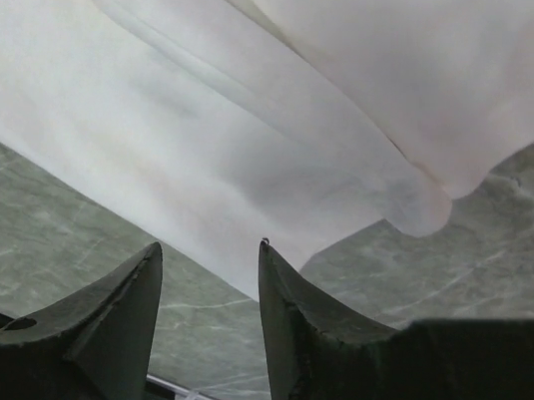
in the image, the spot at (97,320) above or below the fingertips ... Below.
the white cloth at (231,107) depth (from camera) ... 16.3 cm.
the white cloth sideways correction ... 0.8 cm right.
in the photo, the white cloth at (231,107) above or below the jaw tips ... Above.
